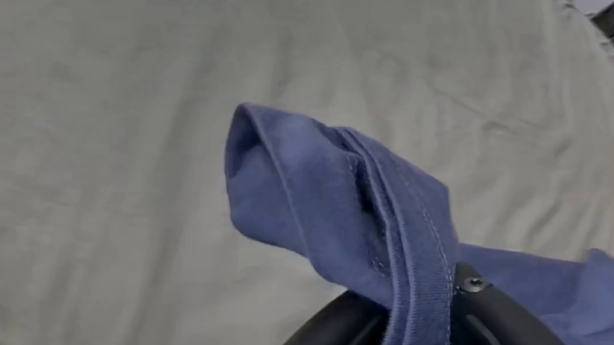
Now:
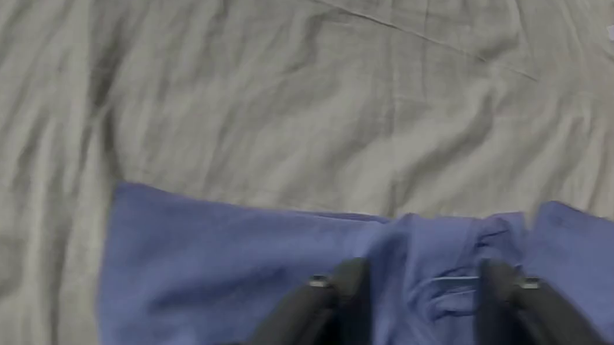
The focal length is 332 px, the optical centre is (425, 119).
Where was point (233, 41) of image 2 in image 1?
[443, 138]
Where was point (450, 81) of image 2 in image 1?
[540, 170]
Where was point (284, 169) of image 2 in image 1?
[480, 222]
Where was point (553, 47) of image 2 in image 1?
[588, 141]
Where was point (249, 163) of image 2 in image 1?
[465, 218]
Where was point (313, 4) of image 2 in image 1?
[476, 113]
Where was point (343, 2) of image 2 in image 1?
[489, 112]
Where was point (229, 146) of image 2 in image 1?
[455, 208]
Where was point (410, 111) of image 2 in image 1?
[526, 189]
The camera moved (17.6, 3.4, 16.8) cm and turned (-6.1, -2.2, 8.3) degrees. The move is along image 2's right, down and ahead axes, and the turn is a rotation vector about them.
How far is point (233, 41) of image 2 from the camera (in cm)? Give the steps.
Same point in image 1: (443, 138)
Lens distortion: too large to triangulate
Depth by eye ≈ 21.2 cm
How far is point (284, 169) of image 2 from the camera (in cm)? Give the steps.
Same point in image 1: (480, 222)
Lens distortion: too large to triangulate
Depth by eye ≈ 19.4 cm
